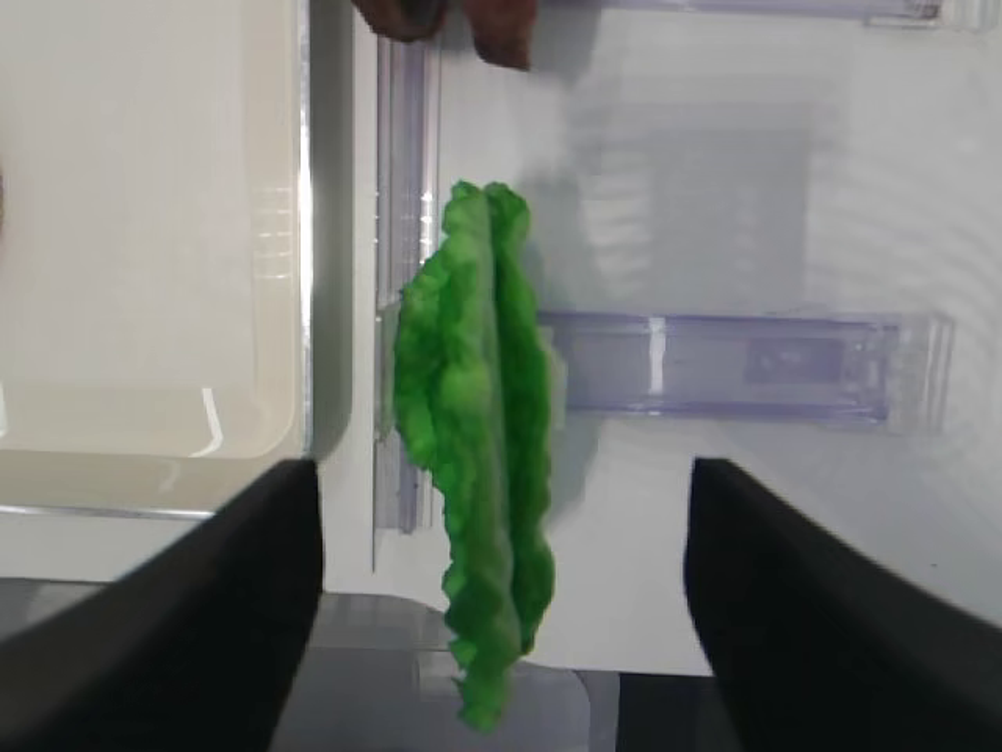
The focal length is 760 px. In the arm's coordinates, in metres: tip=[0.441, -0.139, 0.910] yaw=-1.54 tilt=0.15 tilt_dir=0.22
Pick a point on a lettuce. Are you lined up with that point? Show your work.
Lettuce: at (478, 470)
Spot straight below the gripper: (503, 496)
Gap right in the image ≈ -0.004 m
Gap up in the image ≈ 0.004 m
Image right, in the arm's axes = (cos(yaw), sin(yaw)) = (cos(-1.54), sin(-1.54)) = (0.031, -1.000)
Image up, in the arm's axes = (-sin(yaw), cos(yaw)) = (1.000, 0.031)
Move = gap right · image right + gap up · image up = -0.004 · (0.031, -1.000) + 0.004 · (1.000, 0.031) = (0.004, 0.004) m
Target = tip + move = (0.441, -0.139) + (0.004, 0.004) = (0.445, -0.135) m
Distance to move = √(0.004² + 0.004²) = 0.006 m
Lined up (within 0.02 m)? 0.006 < 0.02, so yes
